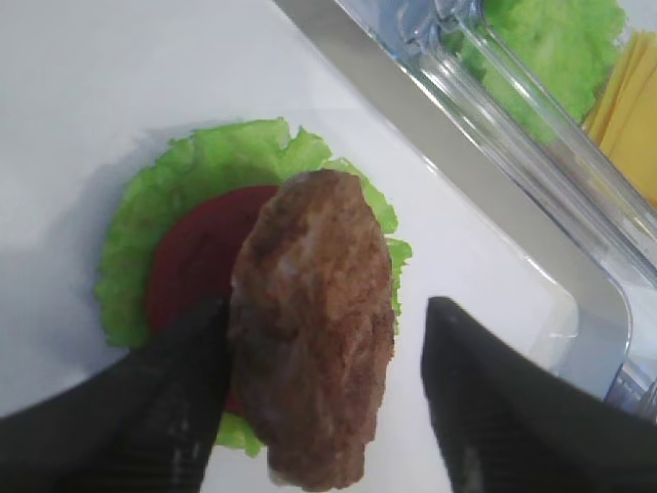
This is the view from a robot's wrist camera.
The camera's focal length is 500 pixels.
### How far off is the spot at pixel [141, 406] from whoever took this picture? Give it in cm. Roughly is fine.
Roughly 7 cm.

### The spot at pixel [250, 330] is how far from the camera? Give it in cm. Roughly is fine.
Roughly 11 cm.

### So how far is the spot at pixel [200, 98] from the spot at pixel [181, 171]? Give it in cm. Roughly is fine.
Roughly 4 cm.

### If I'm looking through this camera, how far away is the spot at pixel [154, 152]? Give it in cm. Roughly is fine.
Roughly 19 cm.

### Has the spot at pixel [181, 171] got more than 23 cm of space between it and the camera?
No.

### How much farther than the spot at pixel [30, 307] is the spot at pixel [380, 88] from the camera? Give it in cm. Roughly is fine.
Roughly 5 cm.

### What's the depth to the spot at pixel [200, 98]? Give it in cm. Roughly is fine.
Roughly 20 cm.

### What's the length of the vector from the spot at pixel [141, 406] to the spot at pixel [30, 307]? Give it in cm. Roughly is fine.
Roughly 13 cm.

